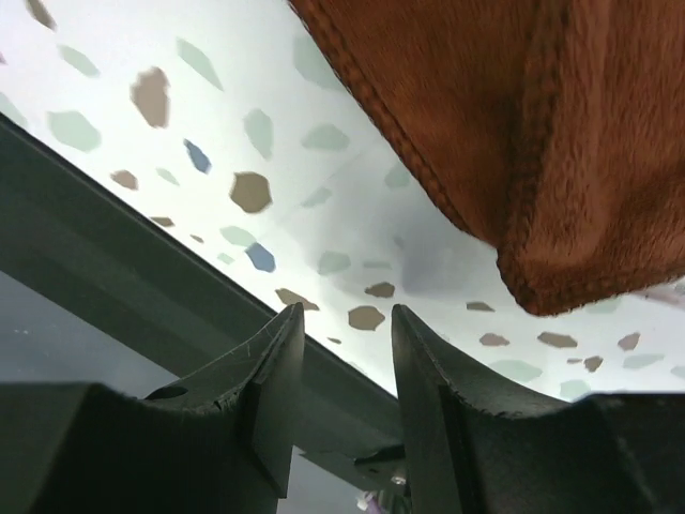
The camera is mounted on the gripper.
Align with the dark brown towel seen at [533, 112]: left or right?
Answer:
Right for the dark brown towel seen at [533, 112].
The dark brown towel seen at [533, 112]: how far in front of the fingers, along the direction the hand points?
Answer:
Around 0.6 centimetres to go.
